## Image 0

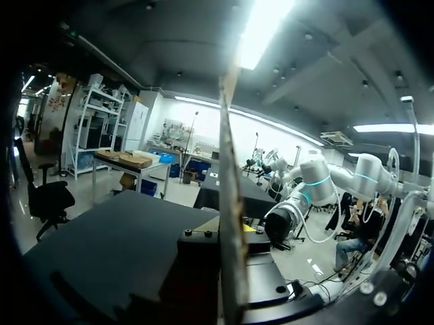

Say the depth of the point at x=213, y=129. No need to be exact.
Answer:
15 ft
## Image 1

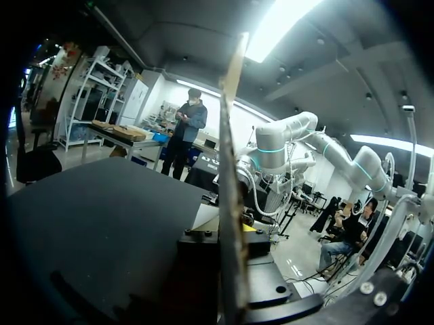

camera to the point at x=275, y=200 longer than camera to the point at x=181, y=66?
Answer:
No
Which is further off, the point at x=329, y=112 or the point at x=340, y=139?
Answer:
The point at x=340, y=139
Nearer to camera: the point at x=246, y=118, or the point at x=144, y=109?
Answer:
The point at x=144, y=109
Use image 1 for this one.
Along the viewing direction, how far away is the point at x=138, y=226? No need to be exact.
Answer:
1 ft
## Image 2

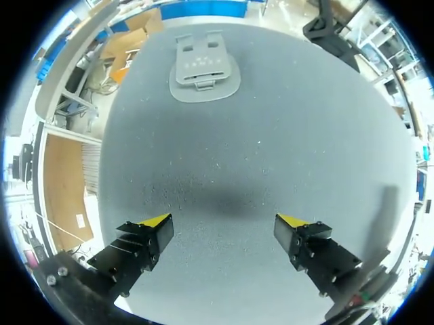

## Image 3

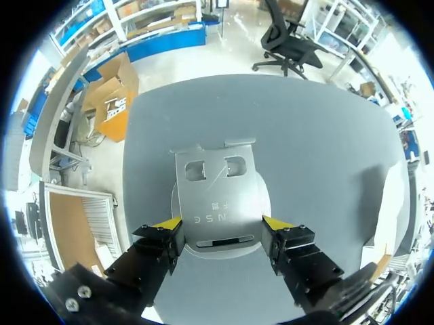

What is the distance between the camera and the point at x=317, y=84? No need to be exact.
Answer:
1 ft
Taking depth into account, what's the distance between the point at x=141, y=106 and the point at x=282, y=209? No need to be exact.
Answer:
1 ft
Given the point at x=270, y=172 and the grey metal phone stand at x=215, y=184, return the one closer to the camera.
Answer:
The grey metal phone stand at x=215, y=184
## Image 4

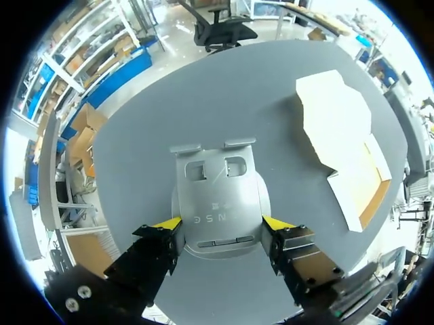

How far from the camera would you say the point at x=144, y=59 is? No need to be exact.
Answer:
4 ft
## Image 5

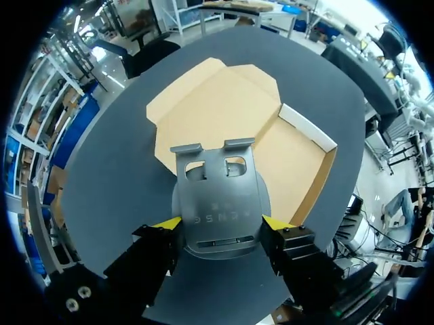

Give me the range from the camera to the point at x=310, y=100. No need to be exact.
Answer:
1 ft
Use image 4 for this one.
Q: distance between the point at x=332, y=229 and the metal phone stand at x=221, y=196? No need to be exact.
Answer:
1 ft
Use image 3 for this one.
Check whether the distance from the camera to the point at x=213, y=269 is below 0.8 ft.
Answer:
Yes
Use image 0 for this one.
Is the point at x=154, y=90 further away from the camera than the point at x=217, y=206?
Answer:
Yes
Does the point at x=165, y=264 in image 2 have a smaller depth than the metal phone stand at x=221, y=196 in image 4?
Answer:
No
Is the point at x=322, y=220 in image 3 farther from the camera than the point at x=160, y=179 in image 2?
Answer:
Yes
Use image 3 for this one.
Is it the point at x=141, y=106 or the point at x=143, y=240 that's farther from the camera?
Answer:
The point at x=141, y=106
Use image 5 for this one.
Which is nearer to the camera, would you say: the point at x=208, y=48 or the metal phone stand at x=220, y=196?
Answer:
The metal phone stand at x=220, y=196
